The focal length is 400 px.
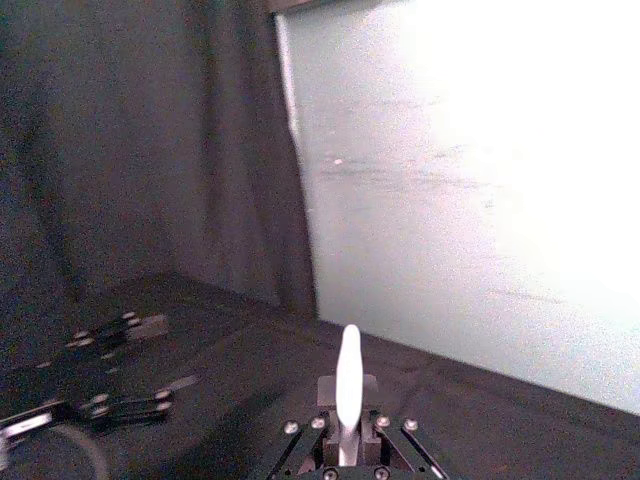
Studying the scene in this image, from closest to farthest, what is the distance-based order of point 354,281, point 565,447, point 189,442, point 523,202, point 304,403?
point 565,447 < point 189,442 < point 304,403 < point 523,202 < point 354,281

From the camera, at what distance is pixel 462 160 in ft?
2.243

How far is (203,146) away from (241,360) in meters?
0.472

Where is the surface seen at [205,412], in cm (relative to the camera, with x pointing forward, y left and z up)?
(42.2, 12.3, -18.5)

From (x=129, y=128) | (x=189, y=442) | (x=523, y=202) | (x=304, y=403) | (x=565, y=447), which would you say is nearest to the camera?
(x=565, y=447)

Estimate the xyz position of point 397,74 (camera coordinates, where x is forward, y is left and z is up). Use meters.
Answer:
(0.702, -0.140, 0.298)

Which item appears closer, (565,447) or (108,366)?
(108,366)

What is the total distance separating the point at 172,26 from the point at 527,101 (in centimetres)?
62.2

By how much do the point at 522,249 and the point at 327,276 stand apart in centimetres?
44.1

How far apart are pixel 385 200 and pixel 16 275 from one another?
0.664 m

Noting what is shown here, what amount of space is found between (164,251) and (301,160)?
35.5 centimetres

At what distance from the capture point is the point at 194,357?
1.703ft

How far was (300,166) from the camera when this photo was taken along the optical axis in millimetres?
874

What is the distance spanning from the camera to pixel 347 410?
13.7 cm

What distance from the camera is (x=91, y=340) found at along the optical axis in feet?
1.087

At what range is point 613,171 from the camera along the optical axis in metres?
0.563

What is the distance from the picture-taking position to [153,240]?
803 millimetres

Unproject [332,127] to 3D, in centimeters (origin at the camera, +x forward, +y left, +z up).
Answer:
(81.8, -2.7, 23.5)

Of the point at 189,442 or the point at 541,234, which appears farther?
the point at 541,234

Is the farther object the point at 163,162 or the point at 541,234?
the point at 163,162

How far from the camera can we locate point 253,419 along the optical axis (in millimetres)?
406

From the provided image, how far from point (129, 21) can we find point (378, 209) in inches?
22.30

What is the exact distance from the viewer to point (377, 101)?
74.0cm
